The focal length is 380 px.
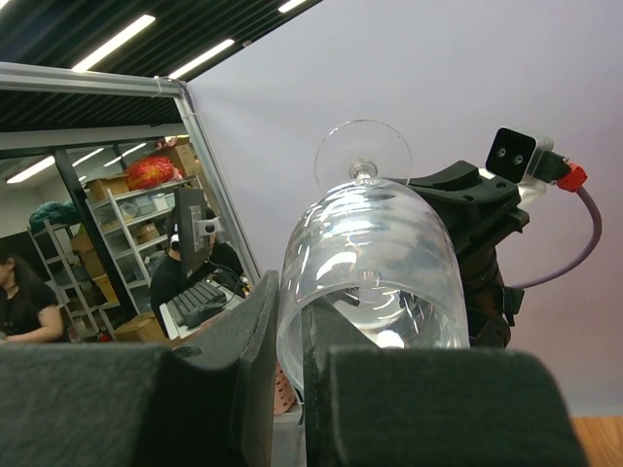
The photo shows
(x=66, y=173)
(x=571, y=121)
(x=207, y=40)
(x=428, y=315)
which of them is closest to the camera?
(x=428, y=315)

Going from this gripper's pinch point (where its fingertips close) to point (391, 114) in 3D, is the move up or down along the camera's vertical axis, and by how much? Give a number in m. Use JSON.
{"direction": "up", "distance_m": 0.255}

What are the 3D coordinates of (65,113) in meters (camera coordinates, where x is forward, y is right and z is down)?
(3.639, -2.360, -1.144)

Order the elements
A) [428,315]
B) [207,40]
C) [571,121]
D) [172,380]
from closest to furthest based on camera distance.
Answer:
[172,380]
[428,315]
[571,121]
[207,40]

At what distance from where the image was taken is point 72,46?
2.591m

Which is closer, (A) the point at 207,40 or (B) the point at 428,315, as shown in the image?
(B) the point at 428,315

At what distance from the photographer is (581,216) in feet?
2.274

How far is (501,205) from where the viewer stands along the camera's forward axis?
0.280 m

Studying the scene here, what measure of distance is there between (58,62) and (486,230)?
3373 millimetres

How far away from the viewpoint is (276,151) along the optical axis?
87.8cm

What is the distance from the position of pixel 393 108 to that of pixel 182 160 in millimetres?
3975

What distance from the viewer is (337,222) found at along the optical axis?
0.141 meters

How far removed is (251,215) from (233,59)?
364mm

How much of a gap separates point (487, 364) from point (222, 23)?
3.568m

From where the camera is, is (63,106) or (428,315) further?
(63,106)

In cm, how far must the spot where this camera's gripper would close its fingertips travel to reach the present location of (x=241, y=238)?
83.2

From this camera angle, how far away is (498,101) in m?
0.685

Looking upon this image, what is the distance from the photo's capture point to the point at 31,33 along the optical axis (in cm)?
230.4

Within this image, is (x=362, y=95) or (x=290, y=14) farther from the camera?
(x=290, y=14)

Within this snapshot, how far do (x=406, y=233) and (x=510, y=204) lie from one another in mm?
186

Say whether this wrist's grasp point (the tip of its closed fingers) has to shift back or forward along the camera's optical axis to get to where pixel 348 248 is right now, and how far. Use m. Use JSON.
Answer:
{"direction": "back", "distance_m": 0.022}

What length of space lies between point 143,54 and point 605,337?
3514 mm

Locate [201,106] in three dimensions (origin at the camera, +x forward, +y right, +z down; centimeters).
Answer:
(91.9, -26.0, -30.4)

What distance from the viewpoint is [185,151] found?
435.7 centimetres

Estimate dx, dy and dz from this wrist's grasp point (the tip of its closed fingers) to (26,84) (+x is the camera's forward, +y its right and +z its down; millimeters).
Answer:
(440, -437, -251)

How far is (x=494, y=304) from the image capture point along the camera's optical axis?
33.8 cm

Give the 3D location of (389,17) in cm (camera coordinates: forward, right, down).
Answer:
(71.2, 15.4, -40.6)
